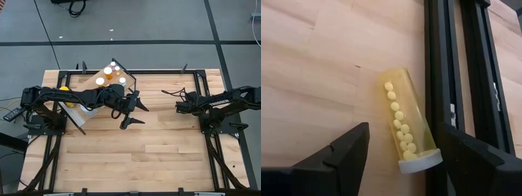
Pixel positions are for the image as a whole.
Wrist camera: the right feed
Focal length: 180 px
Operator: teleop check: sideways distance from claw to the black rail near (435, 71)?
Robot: 1.0 inches right
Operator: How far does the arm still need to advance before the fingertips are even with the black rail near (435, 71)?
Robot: 1.5 inches
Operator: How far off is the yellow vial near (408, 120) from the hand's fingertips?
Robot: 0.2 inches
